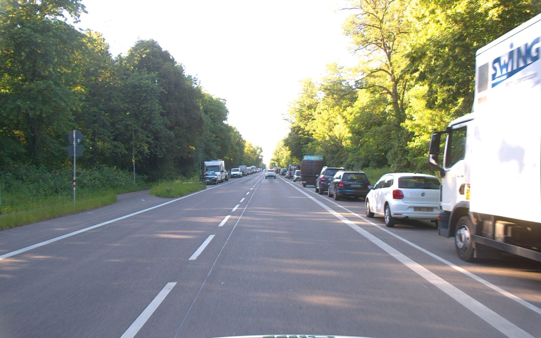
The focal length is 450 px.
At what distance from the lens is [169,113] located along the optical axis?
49.8 m

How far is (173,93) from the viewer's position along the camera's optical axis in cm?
4886

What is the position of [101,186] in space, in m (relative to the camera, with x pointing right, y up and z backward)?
(-12.44, -1.41, -32.70)

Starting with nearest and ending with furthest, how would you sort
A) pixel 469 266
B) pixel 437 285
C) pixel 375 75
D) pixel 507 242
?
pixel 437 285 → pixel 507 242 → pixel 469 266 → pixel 375 75

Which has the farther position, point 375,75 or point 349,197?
point 375,75

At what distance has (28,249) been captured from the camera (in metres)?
9.41

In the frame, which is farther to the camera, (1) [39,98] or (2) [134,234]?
(1) [39,98]

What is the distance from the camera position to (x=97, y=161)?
38.2 meters

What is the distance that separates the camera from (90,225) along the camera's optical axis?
13547mm

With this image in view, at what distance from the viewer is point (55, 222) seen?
15.2 meters

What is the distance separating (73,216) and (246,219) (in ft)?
24.4

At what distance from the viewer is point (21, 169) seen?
26.9 meters

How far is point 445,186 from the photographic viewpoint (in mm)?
9057

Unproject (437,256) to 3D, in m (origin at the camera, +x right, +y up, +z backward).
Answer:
(2.92, -1.54, -8.19)

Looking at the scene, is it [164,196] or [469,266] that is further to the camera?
[164,196]

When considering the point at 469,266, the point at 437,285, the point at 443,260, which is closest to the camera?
the point at 437,285

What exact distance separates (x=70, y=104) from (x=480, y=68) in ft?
79.4

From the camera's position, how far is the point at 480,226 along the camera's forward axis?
735 centimetres

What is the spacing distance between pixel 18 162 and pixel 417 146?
26.1m

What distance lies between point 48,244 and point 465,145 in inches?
349

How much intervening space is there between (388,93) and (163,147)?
2221cm

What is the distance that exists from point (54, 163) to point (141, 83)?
1161 centimetres

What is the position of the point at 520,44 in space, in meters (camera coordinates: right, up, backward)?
(3.39, 1.60, -6.29)
